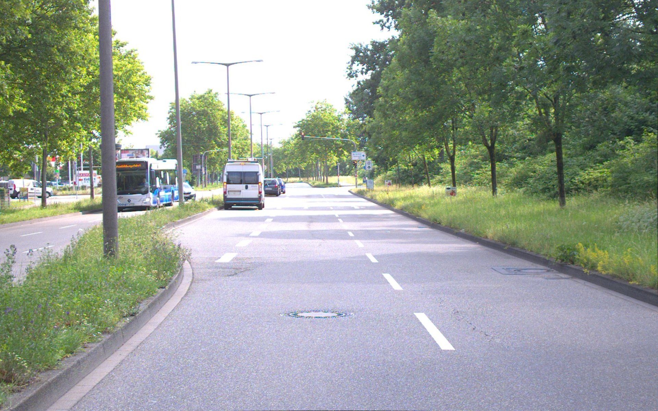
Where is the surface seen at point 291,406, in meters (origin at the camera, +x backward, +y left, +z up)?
(-8.20, 0.25, -1.42)

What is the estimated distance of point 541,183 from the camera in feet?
166

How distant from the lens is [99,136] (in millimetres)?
70703

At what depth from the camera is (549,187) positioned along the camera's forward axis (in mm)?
50251

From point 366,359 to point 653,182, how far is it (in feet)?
86.1

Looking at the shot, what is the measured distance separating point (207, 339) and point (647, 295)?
6645mm

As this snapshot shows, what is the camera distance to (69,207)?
6152 cm

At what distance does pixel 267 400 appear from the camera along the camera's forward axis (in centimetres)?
843

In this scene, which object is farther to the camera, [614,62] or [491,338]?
[614,62]

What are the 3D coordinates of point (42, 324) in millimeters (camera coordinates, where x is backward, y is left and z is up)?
(-8910, 2159, -930)

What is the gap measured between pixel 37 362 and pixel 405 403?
8.67 ft

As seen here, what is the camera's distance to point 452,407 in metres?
8.19

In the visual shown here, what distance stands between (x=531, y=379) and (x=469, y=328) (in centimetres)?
325

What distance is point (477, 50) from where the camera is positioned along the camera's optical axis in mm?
41550

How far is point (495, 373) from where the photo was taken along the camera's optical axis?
9.53 metres

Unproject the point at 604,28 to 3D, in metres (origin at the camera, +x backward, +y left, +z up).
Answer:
(-24.53, -5.80, 3.59)

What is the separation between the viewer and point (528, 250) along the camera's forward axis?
24552 mm

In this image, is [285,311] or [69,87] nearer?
[285,311]

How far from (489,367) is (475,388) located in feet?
3.58

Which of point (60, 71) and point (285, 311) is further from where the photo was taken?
point (60, 71)

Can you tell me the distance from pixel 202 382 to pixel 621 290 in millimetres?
9205

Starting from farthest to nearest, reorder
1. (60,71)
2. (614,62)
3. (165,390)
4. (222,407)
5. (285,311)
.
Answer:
(60,71)
(614,62)
(285,311)
(165,390)
(222,407)

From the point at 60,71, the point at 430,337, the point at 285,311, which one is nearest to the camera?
the point at 430,337
